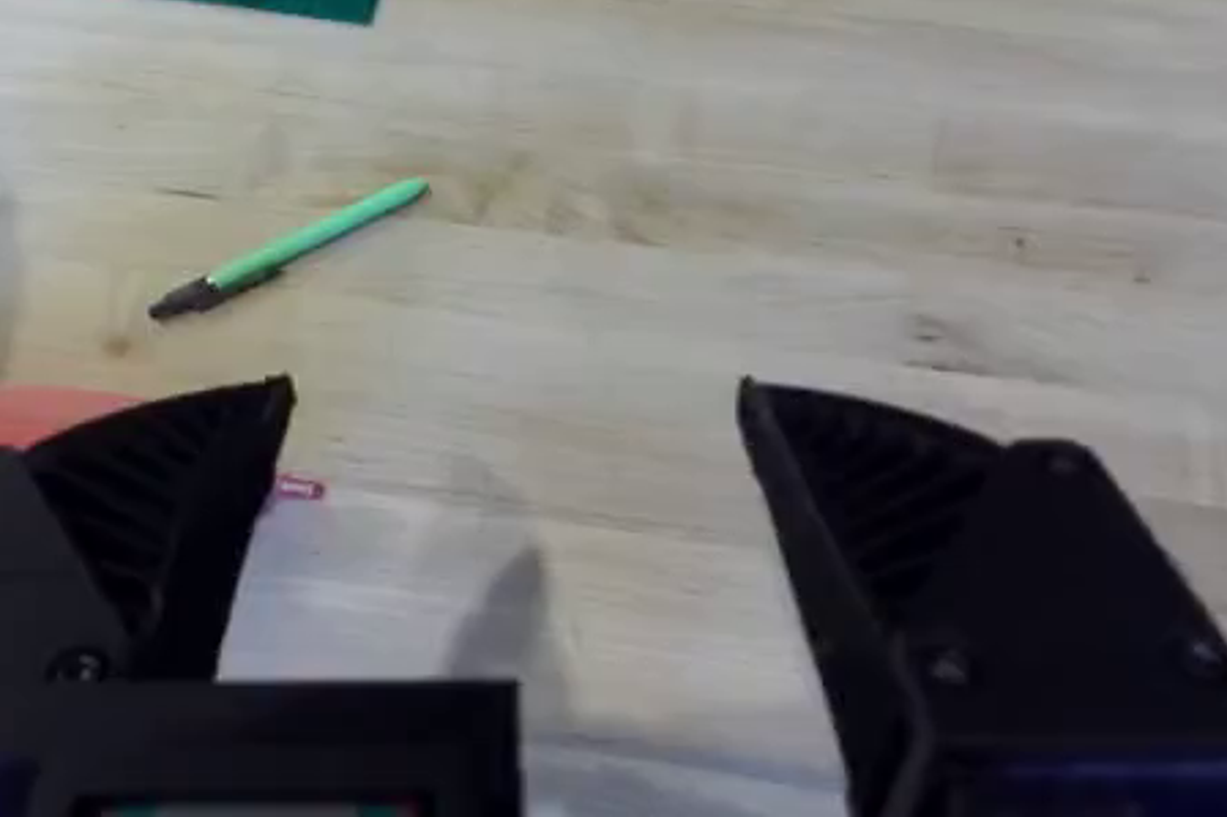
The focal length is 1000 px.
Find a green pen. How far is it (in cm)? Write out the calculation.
Location: (260, 266)
Edges: (154, 317), (425, 182)
Span in pixels = √((425 − 154)² + (317 − 182)²) = 303 px
True span ≈ 14.6 cm
Depth = focal length × true span / span in pixels = 1000 × 14.6 / 303 = 48.2 cm
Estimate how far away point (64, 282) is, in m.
0.494
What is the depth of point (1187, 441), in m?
0.432
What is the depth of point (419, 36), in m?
0.537
